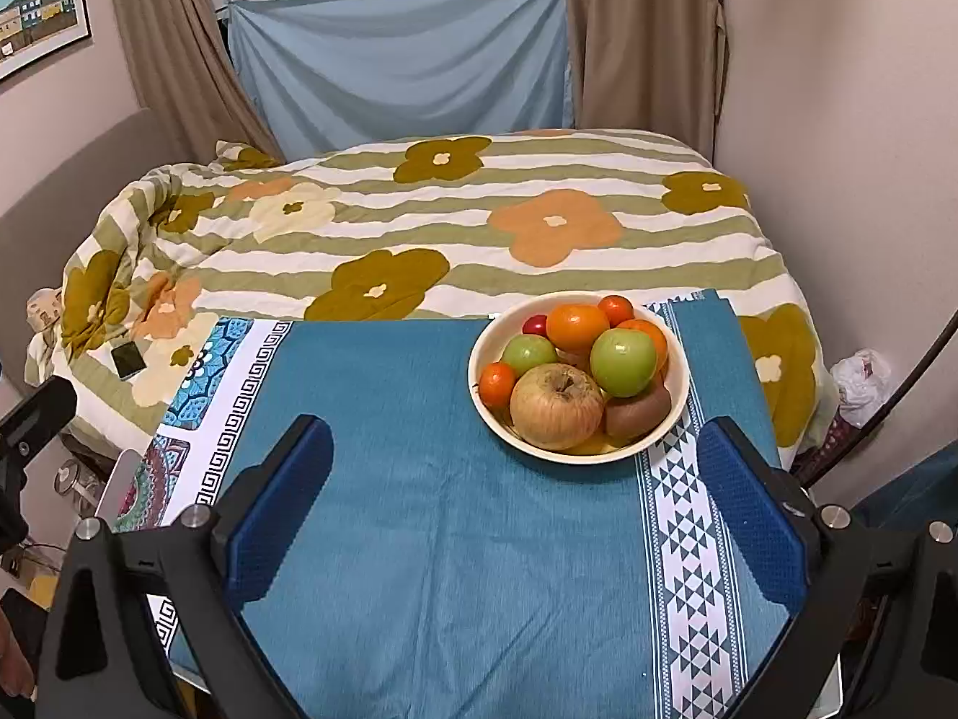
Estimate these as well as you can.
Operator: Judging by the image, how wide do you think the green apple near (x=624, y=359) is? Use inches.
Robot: 2.1 in.
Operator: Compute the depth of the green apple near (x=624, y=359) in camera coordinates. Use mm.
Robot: 336 mm.
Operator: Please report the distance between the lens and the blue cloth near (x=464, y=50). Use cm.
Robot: 142.5 cm.
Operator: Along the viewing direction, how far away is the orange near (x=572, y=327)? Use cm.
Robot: 38.8 cm.
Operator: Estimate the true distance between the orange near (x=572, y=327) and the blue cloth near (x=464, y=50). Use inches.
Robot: 55.5 in.
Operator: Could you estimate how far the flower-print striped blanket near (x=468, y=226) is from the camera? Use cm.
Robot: 97.8 cm.
